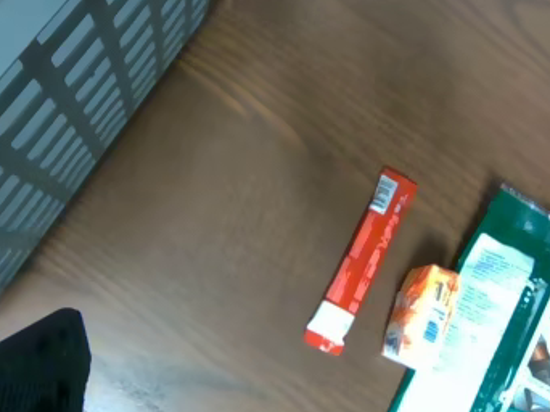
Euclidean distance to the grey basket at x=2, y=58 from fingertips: 17.0 cm.
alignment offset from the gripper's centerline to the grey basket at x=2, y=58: 12.0 cm left / 2.0 cm up.
